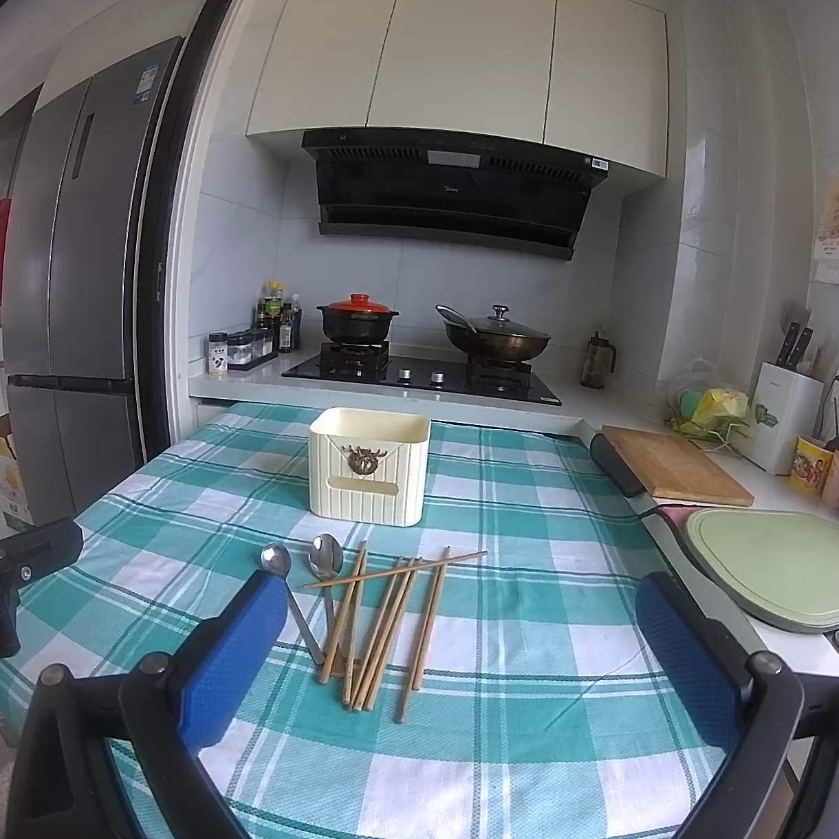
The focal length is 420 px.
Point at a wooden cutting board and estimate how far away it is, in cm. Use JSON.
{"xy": [668, 463], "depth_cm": 71.9}
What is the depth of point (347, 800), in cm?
21.2
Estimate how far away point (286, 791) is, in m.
0.206
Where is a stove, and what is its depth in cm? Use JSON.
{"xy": [366, 364], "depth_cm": 120.1}
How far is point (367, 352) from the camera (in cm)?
121.6
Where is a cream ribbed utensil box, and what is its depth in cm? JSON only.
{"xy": [366, 457], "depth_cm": 53.7}
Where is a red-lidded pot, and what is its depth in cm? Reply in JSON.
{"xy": [358, 320], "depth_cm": 115.1}
